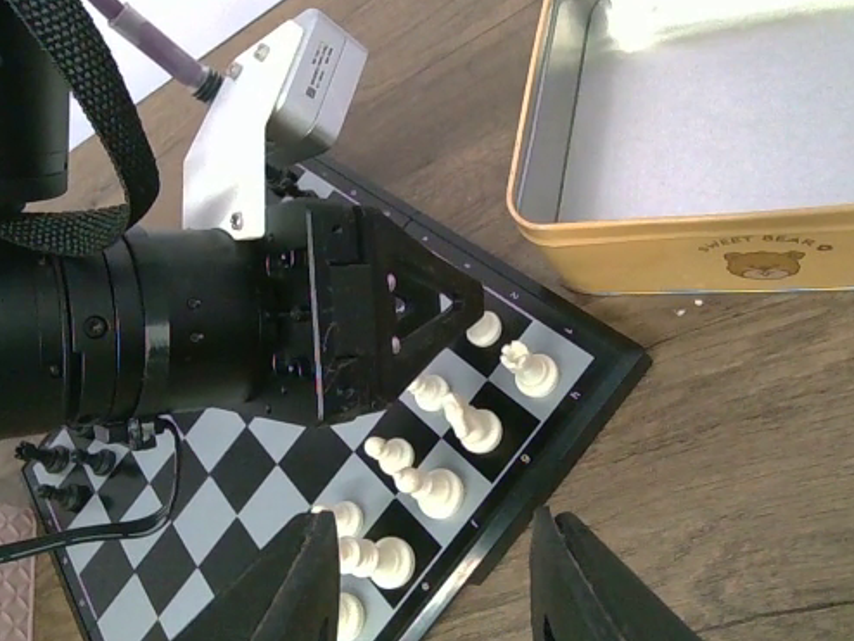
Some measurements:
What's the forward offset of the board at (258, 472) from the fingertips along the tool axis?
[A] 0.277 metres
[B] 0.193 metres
[B] 0.193 metres
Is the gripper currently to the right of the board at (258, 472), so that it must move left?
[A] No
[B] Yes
[B] Yes
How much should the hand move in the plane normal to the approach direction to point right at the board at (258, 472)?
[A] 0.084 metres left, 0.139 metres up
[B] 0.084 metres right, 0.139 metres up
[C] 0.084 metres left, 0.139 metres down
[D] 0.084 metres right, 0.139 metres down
[C] 0.084 metres left, 0.139 metres down
